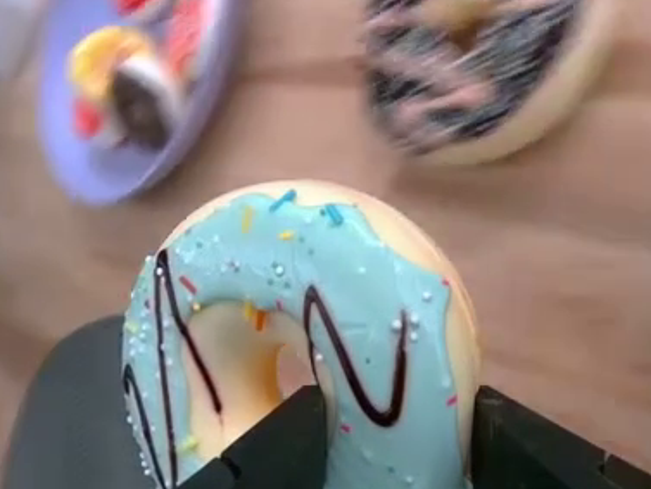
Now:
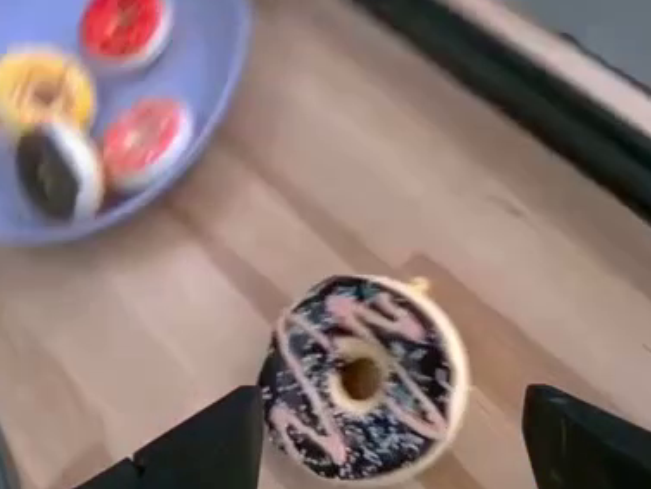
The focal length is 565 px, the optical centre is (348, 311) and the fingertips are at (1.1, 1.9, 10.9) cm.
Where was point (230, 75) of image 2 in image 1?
out of view
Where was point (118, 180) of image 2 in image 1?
[186, 70]
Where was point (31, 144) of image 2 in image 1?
[120, 92]
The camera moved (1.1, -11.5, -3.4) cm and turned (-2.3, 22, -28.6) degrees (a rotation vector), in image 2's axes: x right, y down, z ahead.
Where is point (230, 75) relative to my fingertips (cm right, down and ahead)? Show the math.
Match in image 1: out of view, so can't triangulate
Estimated depth ≈ 26.3 cm
Right of the camera = (x - centre x) × depth / focal length = (230 - 348) × 26.3 / 565 = -5.5 cm
Down from the camera = (y - centre y) × depth / focal length = (75 - 311) × 26.3 / 565 = -11.0 cm
From the fingertips = (right, down, depth) - fingertips = (-5.5, -11.0, 26.3) - (1.1, 1.9, 10.9) = (-6.6, -12.9, 15.4) cm
Between the fingers? no
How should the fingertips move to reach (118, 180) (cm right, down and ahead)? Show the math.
Match in image 1: (186, 70)
Lens distortion: small
With the camera's turn undone = (186, 70) rotated by (2.3, -22, 28.6) degrees = (95, -114)
Shift in y = -114 - 180 = -294 px
Pixels from centre = -114 - 311 = -425 px
Depth = (focal length × move down - pixels from centre × move ahead) / shift = (565 × (-11.5) - (-425) × (-3.4)) / (-294) = (-6497.5 - 1445) / (-294) = -7942.5 / (-294) = 27.0 cm
Right of the camera = (x - centre x) × depth / focal length = (118 - 348) × 27.0 / 565 = -11.0 cm
Down from the camera = (y - centre y) × depth / focal length = (180 - 311) × 27.0 / 565 = -6.3 cm
From the fingertips = (right, down, depth) - fingertips = (-11.0, -6.3, 27.0) - (1.1, 1.9, 10.9) = (-12.1, -8.2, 16.1) cm
Between the fingers? no
